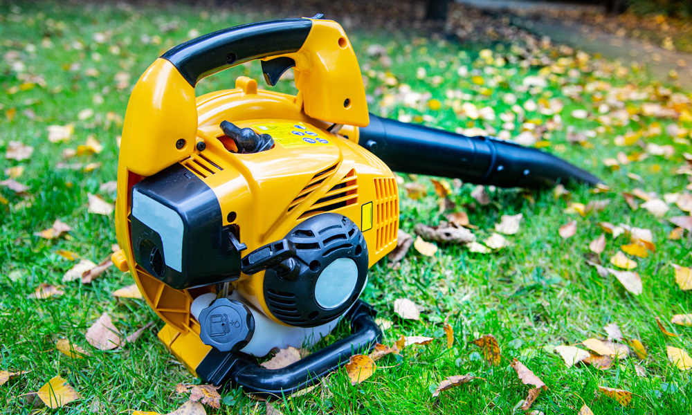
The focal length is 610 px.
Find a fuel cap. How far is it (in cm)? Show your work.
Position in the image: (226, 325)
Edges: (199, 321), (254, 328)
Apparent size = √((254 - 199)² + (328 - 321)²) = 55 px
Physical size ≈ 5.2 cm
Distance from the camera = focal length · physical size / apparent size = 610 · 5.2 / 55 = 57.7 cm
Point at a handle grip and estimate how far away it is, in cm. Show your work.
Position in the image: (237, 46)
Edges: (169, 61), (311, 27)
Apparent size = √((311 - 169)² + (61 - 27)²) = 146 px
Physical size ≈ 13.8 cm
Distance from the camera = focal length · physical size / apparent size = 610 · 13.8 / 146 = 57.7 cm
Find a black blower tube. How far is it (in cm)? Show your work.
Position in the image: (466, 157)
Edges: (358, 138), (601, 182)
Apparent size = √((601 - 358)² + (182 - 138)²) = 247 px
Physical size ≈ 33.9 cm
Distance from the camera = focal length · physical size / apparent size = 610 · 33.9 / 247 = 83.7 cm
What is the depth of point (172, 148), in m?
0.547
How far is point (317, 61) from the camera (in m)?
0.641
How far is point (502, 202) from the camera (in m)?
0.960
